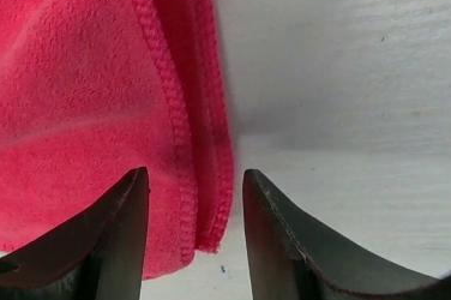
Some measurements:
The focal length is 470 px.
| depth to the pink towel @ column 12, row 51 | 150 millimeters |
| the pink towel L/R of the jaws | Left |
